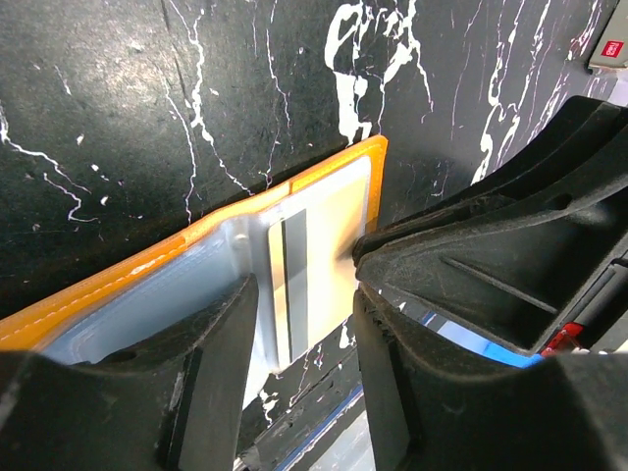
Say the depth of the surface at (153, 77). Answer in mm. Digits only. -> 92
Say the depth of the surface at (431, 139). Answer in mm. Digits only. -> 208
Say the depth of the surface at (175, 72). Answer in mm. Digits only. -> 96
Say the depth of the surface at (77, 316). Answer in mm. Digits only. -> 101
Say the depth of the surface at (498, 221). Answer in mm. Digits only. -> 144
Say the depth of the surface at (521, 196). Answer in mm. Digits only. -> 166
